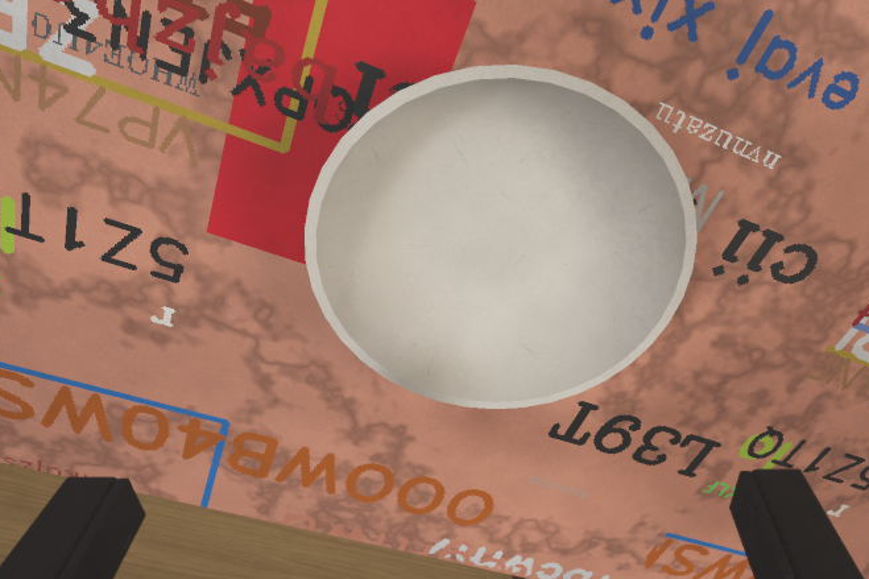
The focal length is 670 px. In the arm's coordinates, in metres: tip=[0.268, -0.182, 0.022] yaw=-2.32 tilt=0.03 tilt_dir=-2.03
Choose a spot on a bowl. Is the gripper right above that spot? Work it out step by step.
Bowl: pixel (500, 236)
Where the gripper would land: (452, 216)
Offset right in the picture ≈ 0.015 m
Offset up in the picture ≈ -0.007 m
Picture right, in the arm's axes = (cos(yaw), sin(yaw)) = (cos(-2.32), sin(-2.32)) = (-0.681, -0.732)
Picture up, in the arm's axes = (-sin(yaw), cos(yaw)) = (0.732, -0.681)
Move = offset right * picture right + offset up * picture up = 0.015 * (-0.681, -0.732) + (-0.007) * (0.732, -0.681) = (-0.015, -0.006) m
New position = tip + move = (0.268, -0.182) + (-0.015, -0.006) = (0.253, -0.188) m
Distance to move = sqrt((-0.015)^2 + (-0.006)^2) = 0.016 m
Lined up (within 0.02 m)? 0.016 < 0.02, so yes
